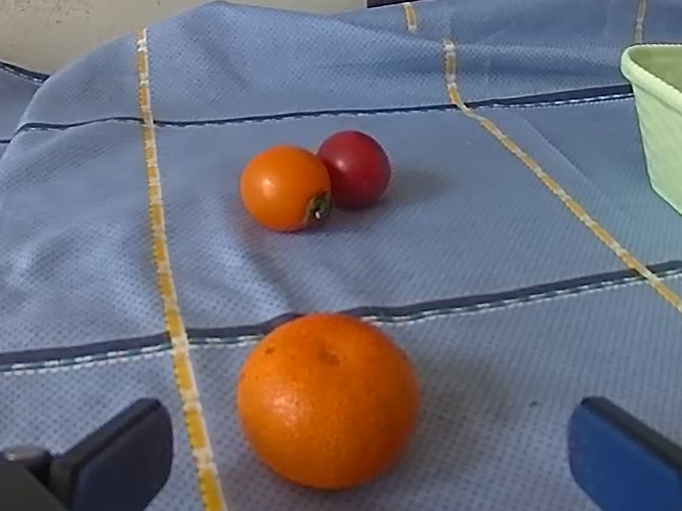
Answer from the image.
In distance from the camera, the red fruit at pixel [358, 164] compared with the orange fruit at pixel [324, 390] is farther.
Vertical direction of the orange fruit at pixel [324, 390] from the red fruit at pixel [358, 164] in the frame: down
